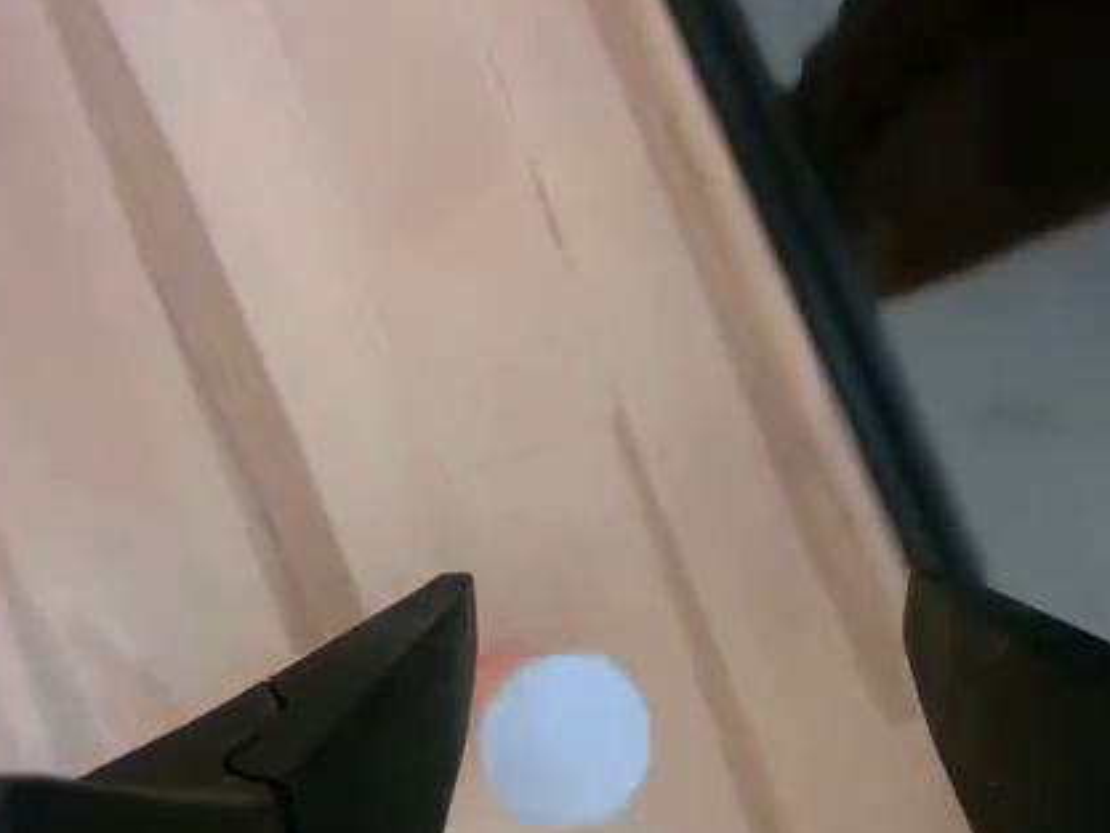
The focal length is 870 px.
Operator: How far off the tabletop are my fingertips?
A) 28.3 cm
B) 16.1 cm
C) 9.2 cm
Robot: C)
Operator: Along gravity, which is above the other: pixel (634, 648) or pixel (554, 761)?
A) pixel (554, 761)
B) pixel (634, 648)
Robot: A)
